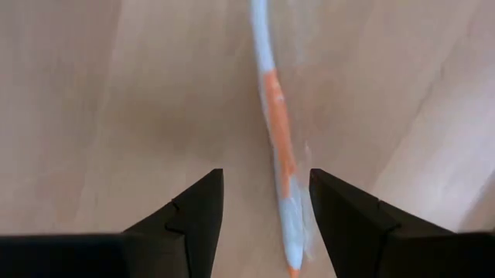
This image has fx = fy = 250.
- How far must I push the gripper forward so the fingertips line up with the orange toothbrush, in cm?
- Approx. 1.7 cm.
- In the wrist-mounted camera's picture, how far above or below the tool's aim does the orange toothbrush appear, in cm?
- Up: 2.0 cm.
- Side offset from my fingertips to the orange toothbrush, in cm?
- Right: 0.4 cm.
